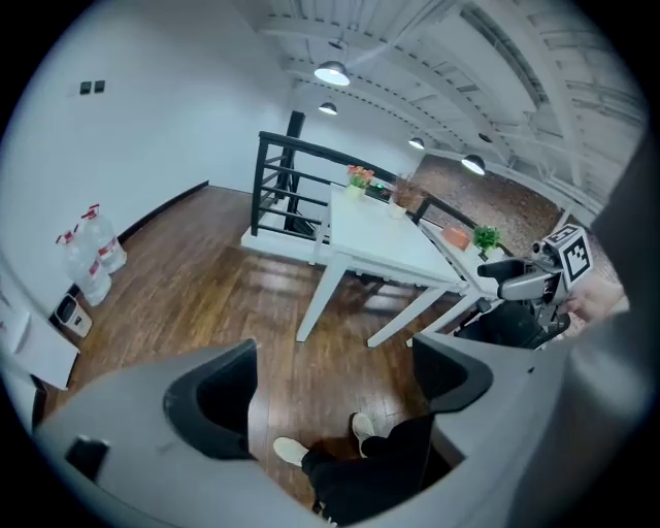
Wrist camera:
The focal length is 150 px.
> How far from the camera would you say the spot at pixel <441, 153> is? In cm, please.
Roughly 417.6 cm from the viewpoint.
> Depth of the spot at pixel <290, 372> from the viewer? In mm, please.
Depth: 787 mm.
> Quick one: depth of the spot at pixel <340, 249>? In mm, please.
Roughly 476 mm.
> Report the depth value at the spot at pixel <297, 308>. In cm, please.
Looks like 113.5 cm.
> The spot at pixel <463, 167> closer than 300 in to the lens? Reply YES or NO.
YES.
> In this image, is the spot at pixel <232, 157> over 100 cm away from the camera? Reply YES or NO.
YES.
